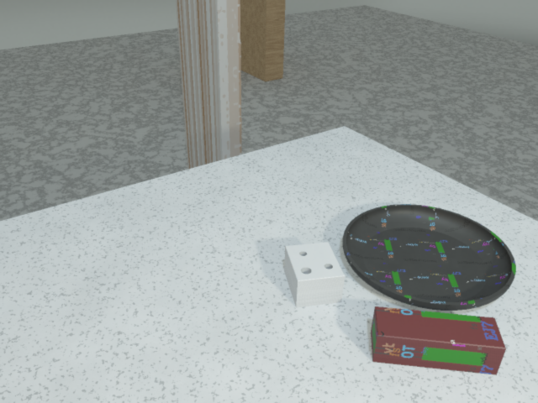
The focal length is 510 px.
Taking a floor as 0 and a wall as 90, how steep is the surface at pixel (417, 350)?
around 90°
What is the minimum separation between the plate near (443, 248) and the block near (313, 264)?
around 2.0 cm
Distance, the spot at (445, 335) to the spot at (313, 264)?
around 15.3 cm
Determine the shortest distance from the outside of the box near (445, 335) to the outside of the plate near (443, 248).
around 2.7 cm
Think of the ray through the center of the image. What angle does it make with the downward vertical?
around 59°
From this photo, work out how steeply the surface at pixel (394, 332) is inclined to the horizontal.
around 1°
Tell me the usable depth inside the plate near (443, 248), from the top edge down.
around 2.1 cm
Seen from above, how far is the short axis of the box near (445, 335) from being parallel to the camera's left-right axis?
around 84°
